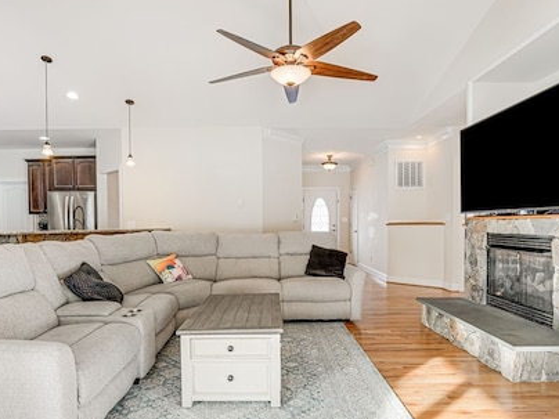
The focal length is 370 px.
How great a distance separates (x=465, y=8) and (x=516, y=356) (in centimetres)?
356

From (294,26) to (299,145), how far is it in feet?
9.42

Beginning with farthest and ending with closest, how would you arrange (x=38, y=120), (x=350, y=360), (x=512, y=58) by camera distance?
(x=38, y=120)
(x=512, y=58)
(x=350, y=360)

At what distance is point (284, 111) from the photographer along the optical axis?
6.02 meters

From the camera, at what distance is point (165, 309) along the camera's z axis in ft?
10.3

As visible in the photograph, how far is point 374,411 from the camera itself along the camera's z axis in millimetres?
2164

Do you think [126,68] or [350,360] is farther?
[126,68]

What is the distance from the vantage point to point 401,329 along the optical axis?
12.6ft

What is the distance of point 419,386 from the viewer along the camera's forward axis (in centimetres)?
252

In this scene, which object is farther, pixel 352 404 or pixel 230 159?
pixel 230 159

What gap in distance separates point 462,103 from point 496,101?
74cm

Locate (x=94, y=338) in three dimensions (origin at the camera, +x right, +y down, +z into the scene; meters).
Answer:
(-1.08, 0.75, 2.08)

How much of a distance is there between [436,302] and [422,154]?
405cm

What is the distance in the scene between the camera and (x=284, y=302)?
13.3 feet

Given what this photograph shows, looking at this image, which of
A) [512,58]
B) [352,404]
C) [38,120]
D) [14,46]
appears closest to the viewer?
[352,404]

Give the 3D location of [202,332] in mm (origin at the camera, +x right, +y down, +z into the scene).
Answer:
(-471, 758, 2202)

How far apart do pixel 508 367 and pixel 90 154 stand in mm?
7355

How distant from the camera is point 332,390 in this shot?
243 centimetres

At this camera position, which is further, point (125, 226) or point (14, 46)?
point (125, 226)

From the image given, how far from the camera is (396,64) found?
5.10 m

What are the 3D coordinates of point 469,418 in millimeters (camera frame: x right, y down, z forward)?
(1106, 1224, 2113)

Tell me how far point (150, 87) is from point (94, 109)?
110cm

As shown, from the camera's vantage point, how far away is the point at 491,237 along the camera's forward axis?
384 cm
